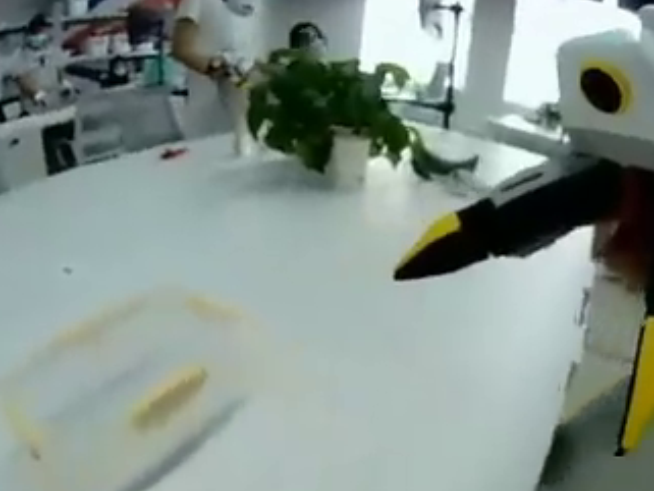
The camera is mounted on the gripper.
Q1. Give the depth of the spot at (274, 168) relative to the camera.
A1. Around 40.5in.

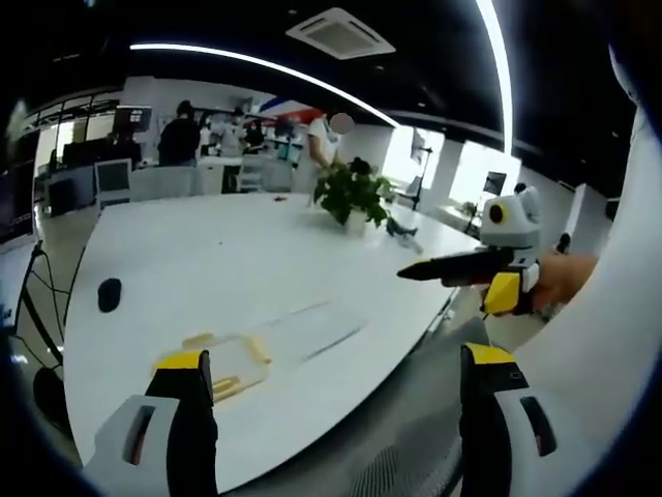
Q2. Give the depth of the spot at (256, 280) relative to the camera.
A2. Around 20.4in.

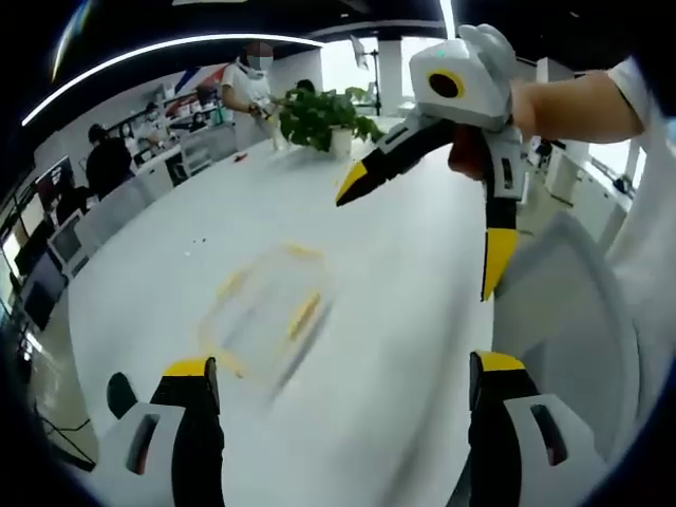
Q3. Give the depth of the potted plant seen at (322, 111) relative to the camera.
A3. Around 24.8in.

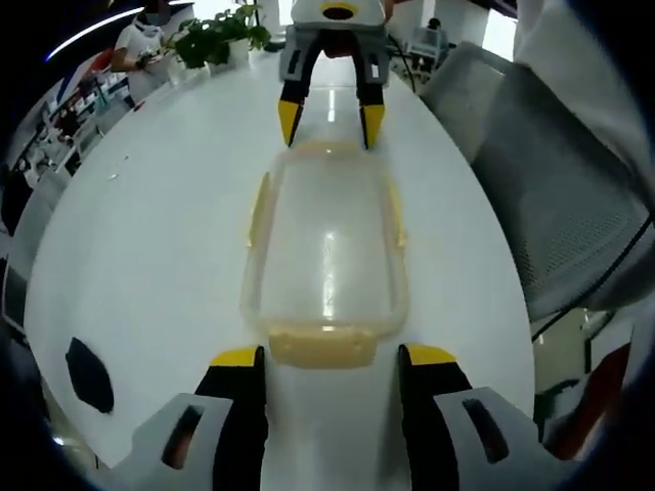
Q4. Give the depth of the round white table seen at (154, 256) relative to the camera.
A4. Around 6.1in.

